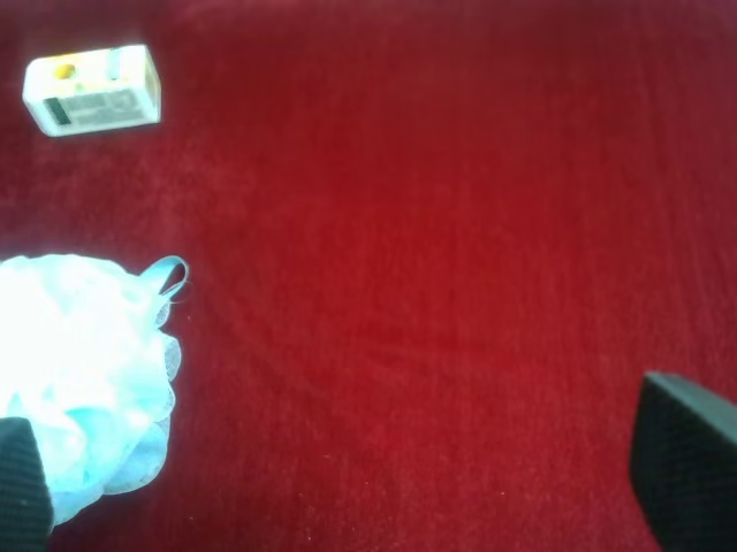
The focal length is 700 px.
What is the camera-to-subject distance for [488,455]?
1.211 feet

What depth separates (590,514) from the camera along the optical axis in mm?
352

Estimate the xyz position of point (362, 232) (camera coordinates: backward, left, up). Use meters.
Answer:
(-0.450, 0.009, 0.037)

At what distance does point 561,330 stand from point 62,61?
0.373 metres

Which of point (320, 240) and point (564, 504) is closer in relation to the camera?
point (564, 504)

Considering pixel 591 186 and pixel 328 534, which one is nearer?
pixel 328 534

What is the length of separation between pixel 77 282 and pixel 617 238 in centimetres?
31.2

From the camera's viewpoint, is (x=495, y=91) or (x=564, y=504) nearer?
(x=564, y=504)

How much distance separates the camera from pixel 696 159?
1.566 ft

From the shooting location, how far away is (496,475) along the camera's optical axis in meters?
0.363

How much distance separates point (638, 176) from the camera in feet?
1.543

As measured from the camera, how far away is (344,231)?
45.1 centimetres

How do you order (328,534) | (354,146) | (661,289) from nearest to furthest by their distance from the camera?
(328,534), (661,289), (354,146)

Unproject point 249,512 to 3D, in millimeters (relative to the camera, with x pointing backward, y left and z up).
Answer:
(-356, 63, -111)

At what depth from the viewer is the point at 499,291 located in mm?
424

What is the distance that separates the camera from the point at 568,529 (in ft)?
1.143

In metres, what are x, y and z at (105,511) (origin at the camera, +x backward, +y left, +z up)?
(-0.358, 0.136, -0.111)

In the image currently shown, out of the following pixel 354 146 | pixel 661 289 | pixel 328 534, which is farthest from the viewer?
pixel 354 146

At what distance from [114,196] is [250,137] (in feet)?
0.328

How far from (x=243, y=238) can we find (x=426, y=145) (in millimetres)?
143

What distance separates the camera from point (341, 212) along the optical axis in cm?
46.0

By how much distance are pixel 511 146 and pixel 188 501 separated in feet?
1.008

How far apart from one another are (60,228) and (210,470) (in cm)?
19.9
